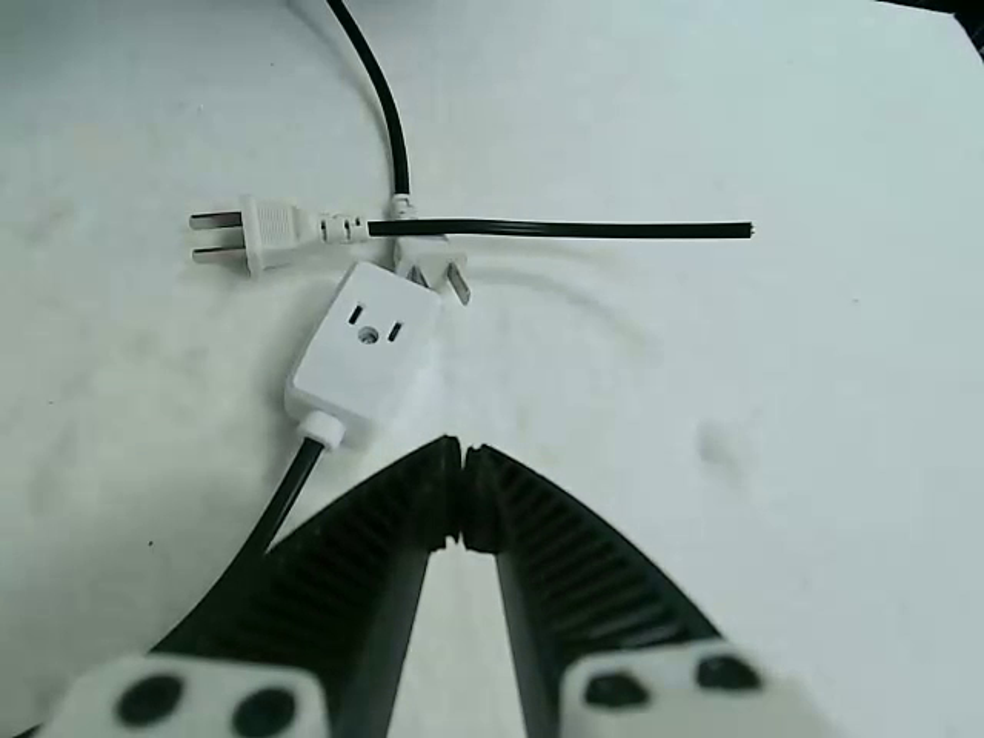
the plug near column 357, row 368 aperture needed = 0.03 m.
